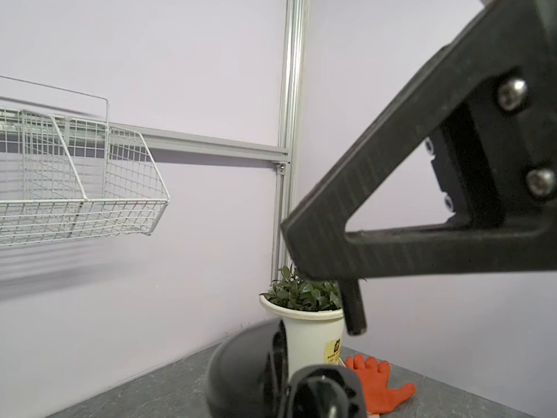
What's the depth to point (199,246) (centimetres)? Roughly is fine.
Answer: approx. 79 centimetres
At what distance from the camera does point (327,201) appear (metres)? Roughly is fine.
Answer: approx. 0.10 metres
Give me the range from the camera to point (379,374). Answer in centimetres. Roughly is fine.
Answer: approx. 66 centimetres
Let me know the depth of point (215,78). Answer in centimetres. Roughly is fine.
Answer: approx. 77 centimetres
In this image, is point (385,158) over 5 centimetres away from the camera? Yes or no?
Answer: yes
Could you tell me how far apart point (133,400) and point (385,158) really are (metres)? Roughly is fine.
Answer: approx. 0.64 metres
